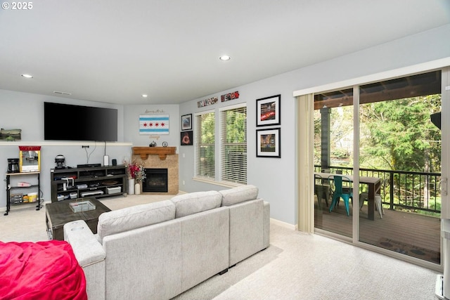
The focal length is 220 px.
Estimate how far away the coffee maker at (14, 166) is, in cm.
471.5
